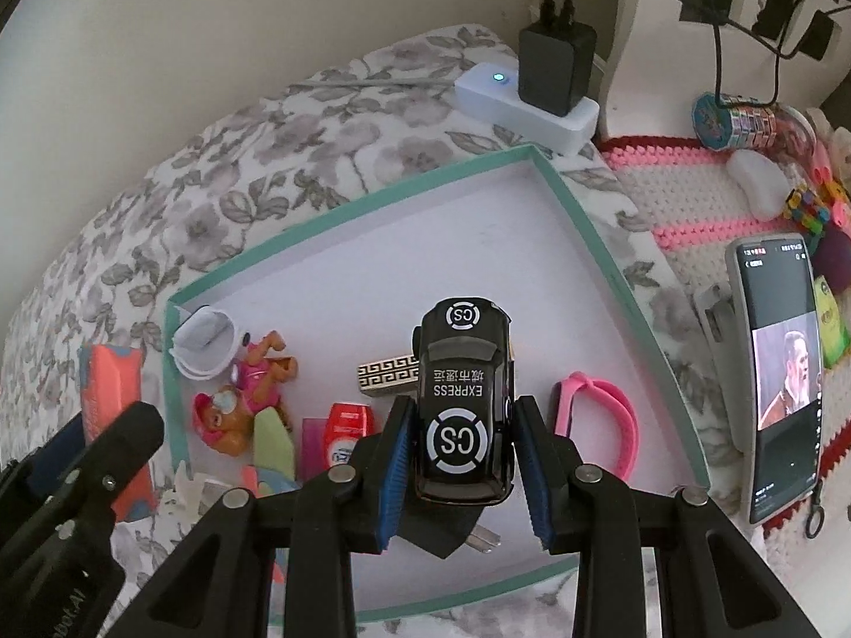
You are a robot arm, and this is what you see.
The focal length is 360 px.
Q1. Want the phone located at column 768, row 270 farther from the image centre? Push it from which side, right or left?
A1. left

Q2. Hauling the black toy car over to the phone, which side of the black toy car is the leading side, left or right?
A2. right

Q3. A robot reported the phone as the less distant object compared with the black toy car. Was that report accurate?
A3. no

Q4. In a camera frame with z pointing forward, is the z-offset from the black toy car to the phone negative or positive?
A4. positive

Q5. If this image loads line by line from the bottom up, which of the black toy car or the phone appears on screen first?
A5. the black toy car

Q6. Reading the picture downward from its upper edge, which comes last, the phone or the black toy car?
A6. the black toy car

